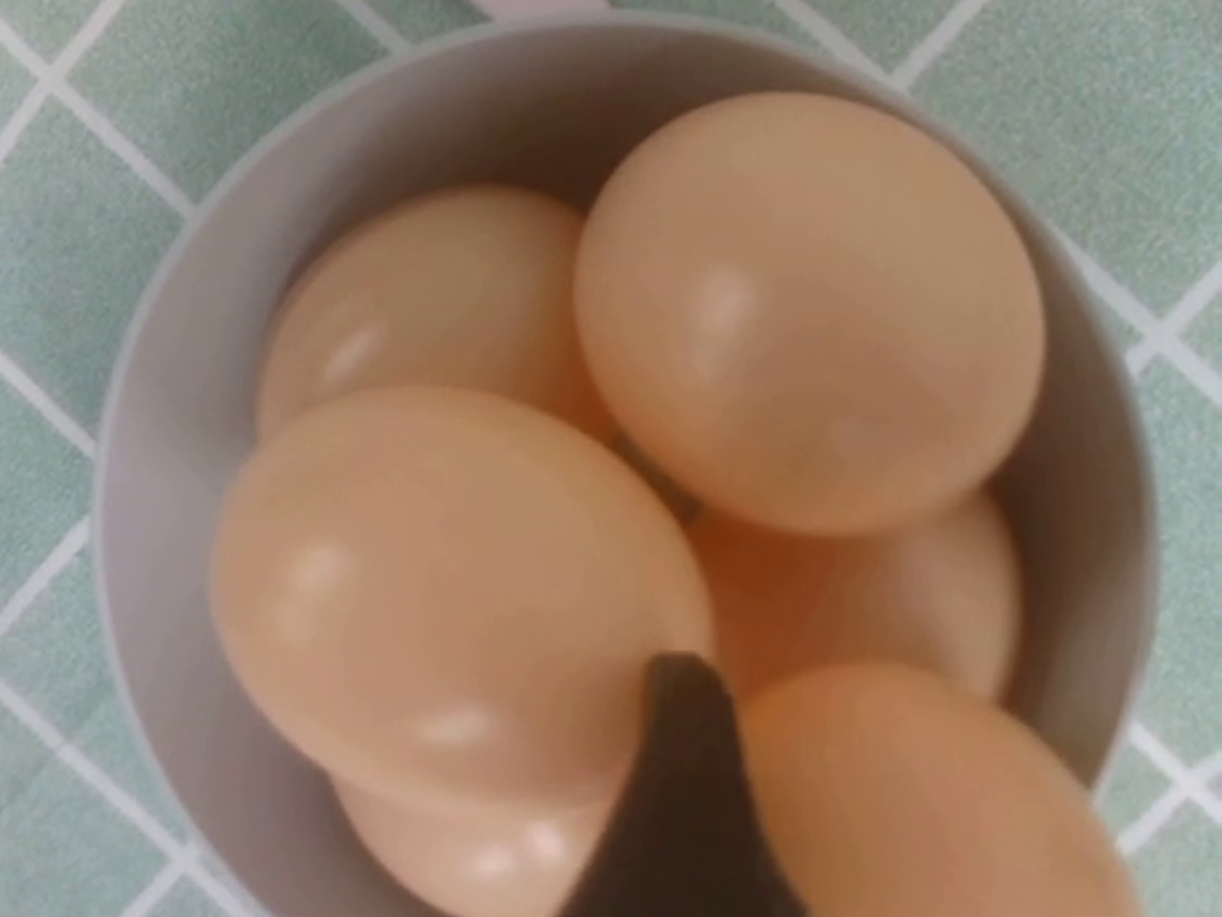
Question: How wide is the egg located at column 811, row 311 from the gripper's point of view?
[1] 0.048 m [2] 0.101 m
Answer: 1

